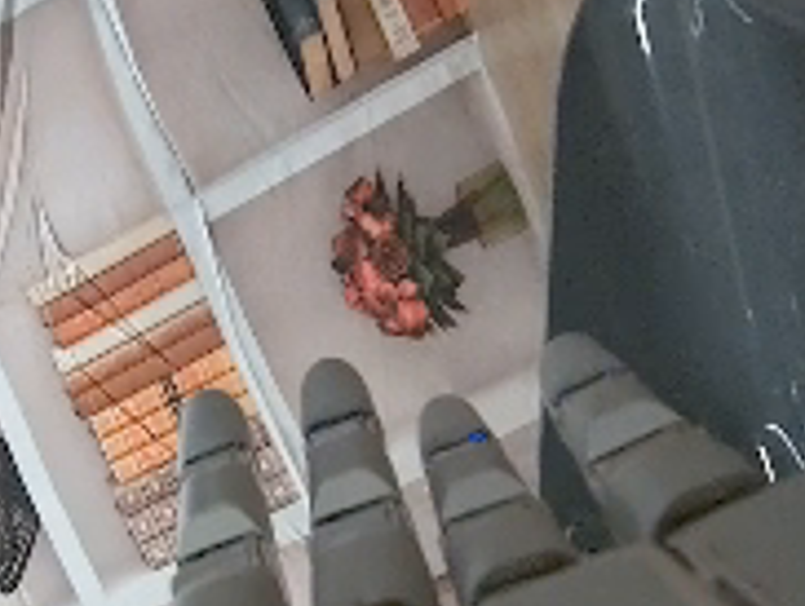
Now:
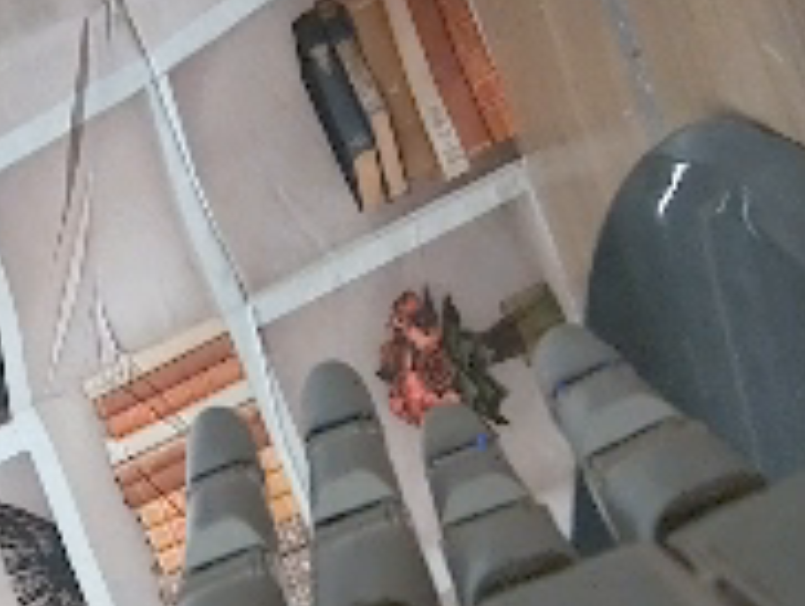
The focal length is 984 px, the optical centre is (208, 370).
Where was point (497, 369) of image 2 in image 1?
[452, 254]
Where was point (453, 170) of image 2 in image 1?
[402, 50]
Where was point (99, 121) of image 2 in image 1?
[32, 14]
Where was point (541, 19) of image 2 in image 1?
out of view
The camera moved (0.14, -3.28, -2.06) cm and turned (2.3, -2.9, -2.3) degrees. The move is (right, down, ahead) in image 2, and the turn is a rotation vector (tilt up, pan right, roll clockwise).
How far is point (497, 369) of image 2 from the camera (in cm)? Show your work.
In image 1: (452, 254)
Lens distortion: small, but non-square pixels can throw off triangulation
Estimated depth ≈ 60.1 cm
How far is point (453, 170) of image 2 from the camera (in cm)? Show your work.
In image 1: (402, 50)
Lens distortion: small, but non-square pixels can throw off triangulation
Estimated depth ≈ 60.7 cm
